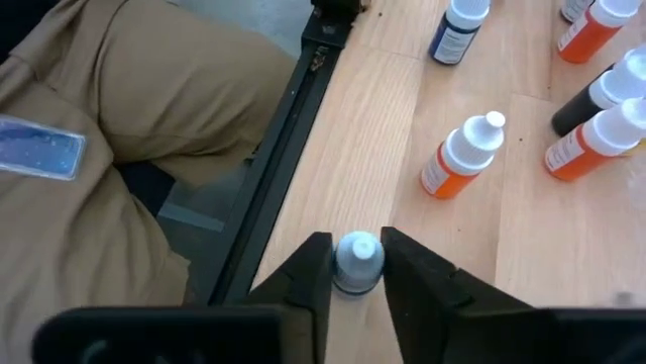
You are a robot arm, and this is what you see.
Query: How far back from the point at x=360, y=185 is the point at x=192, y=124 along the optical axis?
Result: 14 inches.
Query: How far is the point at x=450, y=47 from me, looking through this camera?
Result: 6 inches.
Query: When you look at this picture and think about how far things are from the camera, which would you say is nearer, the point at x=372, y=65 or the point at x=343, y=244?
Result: The point at x=343, y=244.
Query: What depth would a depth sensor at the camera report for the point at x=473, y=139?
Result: 4 inches.
